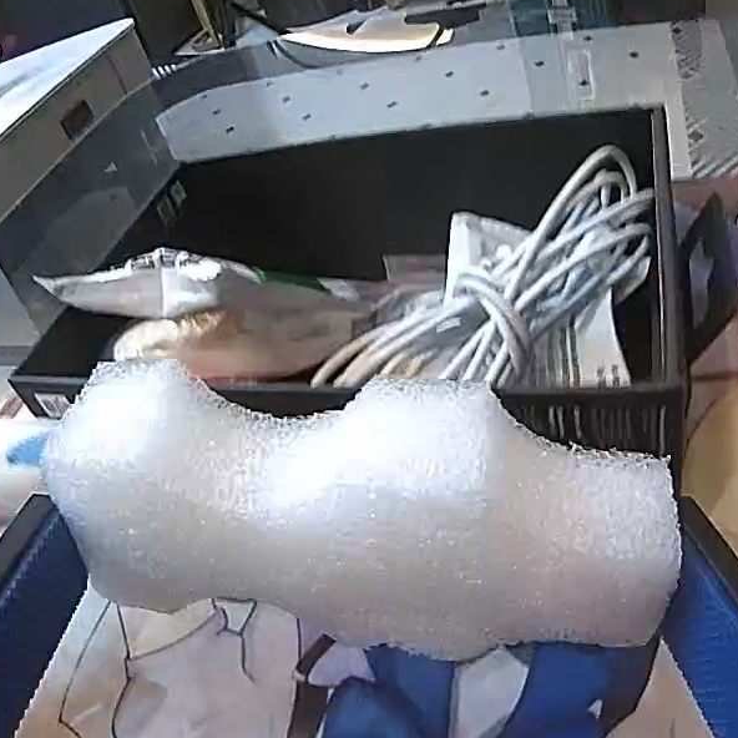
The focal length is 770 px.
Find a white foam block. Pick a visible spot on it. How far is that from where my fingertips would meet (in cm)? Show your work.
Where the fingertips would meet: pixel (369, 519), depth ≈ 12.9 cm
White foam block: pixel (413, 519), depth ≈ 9.7 cm
Forward = object depth - fingertip depth = 9.7 - 12.9 = -3.2 cm
Right of the fingertips ≈ 0.5 cm
Down from the fingertips ≈ -0.9 cm
Distance = sqrt(forward^2 + right^2 + down^2) = sqrt((-3.2)^2 + 0.5^2 + (-0.9)^2) = 3.4 cm
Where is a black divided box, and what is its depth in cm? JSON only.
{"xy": [343, 203], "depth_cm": 27.4}
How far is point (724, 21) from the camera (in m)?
0.46
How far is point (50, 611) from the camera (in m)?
0.09
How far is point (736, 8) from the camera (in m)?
0.47
